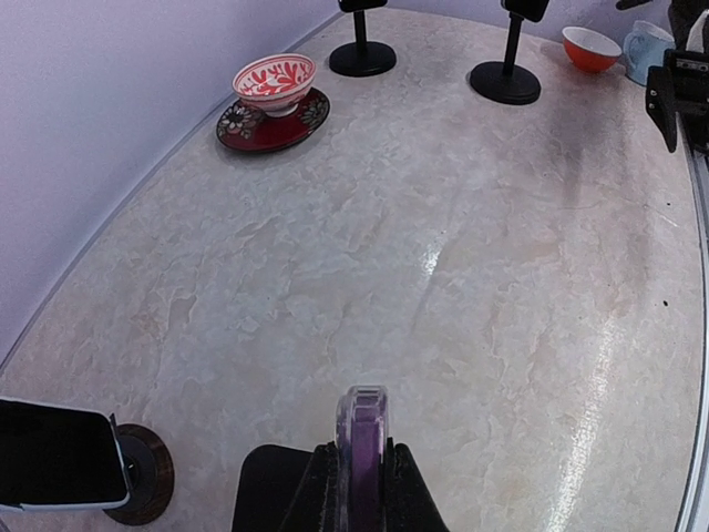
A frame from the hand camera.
* **lens-to-point (547,44) distance:** 0.624 meters
* **point (80,390) distance from lens:** 0.319 meters
* **point (240,517) distance to camera:** 0.152 meters
* **point (612,18) z-depth:** 0.577 meters
* **farthest of point (194,221) and point (337,341):** point (194,221)
* **real distance point (240,517) to point (80,390):** 0.284 meters
* **distance from camera to point (514,402):** 0.288 meters
